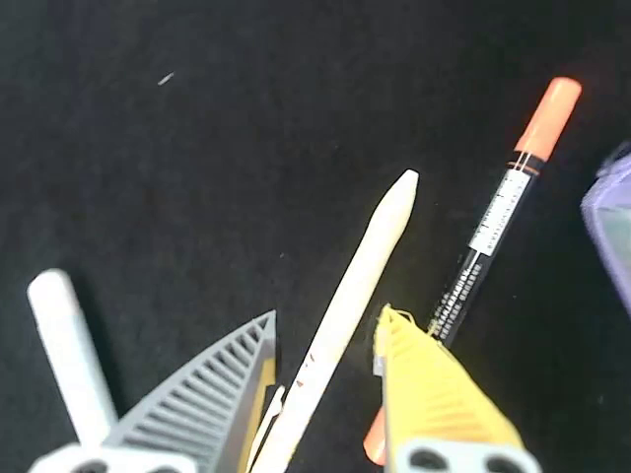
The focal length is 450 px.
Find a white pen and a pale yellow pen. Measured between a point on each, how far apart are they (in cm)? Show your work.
White pen: pixel (64, 350), depth: about 14.9 cm
Pale yellow pen: pixel (365, 267), depth: about 14.5 cm
Gap across the image: about 10.3 cm
Depth gap = 14.9 - 14.5 = 0.4 cm
Straight-line distance = sqrt(gap across the image^2 + depth gap^2) = sqrt(10.3^2 + 0.4^2) = 10.3 cm
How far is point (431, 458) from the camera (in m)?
0.073
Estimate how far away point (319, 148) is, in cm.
14.6
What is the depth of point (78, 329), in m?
0.150
